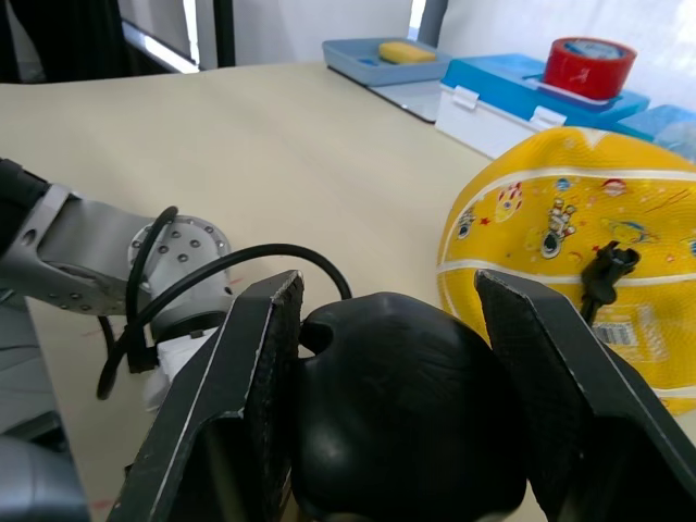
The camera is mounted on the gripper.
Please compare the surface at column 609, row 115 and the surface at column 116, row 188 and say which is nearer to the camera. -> The surface at column 116, row 188
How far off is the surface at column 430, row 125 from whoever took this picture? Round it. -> About 25 in
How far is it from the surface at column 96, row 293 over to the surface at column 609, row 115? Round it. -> About 22 in
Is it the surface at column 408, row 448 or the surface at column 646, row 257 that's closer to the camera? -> The surface at column 408, row 448
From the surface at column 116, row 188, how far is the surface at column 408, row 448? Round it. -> About 18 in
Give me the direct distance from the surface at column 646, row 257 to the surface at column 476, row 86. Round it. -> About 16 in
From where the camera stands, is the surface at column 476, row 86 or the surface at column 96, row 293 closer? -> The surface at column 96, row 293
